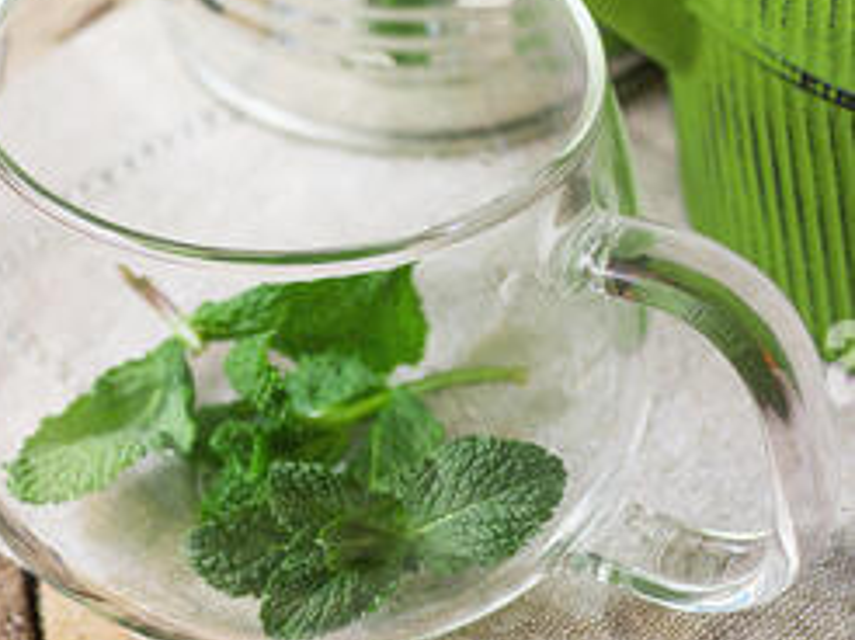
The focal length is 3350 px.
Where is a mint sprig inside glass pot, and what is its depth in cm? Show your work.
Position in the image: (307, 450)
Endpoints: (43, 422), (557, 499)
Size in pixels = sqrt((557 - 43)**2 + (499 - 422)**2) = 520 px
Real size ~ 7.3 cm
Distance from the camera = focal length * real size / size in pixels = 3350 * 7.3 / 520 = 47.0 cm
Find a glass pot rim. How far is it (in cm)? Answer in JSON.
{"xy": [321, 252], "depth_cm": 41.6}
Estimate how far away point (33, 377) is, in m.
0.488
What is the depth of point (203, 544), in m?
0.453
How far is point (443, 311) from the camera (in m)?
0.489
